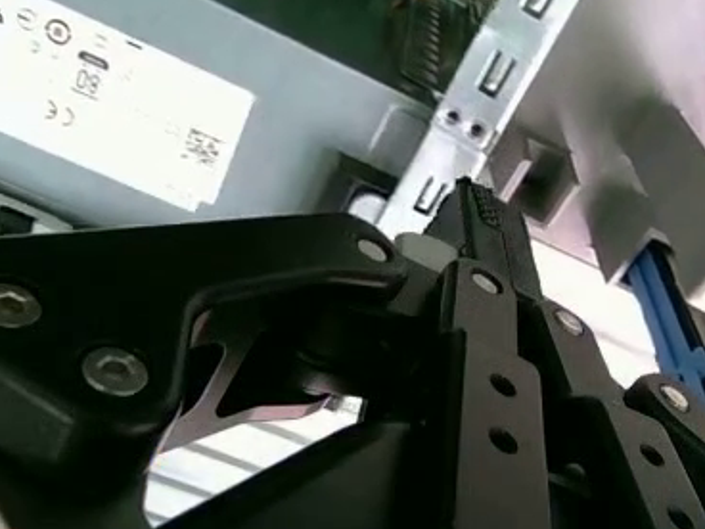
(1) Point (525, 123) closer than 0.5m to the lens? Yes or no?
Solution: yes
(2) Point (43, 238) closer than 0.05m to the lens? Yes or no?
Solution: no
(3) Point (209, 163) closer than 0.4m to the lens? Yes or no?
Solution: yes
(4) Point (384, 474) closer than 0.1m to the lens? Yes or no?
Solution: yes
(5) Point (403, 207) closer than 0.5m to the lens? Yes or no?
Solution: yes
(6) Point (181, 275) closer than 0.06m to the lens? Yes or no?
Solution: no
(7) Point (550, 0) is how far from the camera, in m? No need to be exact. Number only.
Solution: 0.17
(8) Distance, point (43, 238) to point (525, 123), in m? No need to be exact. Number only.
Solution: 0.30
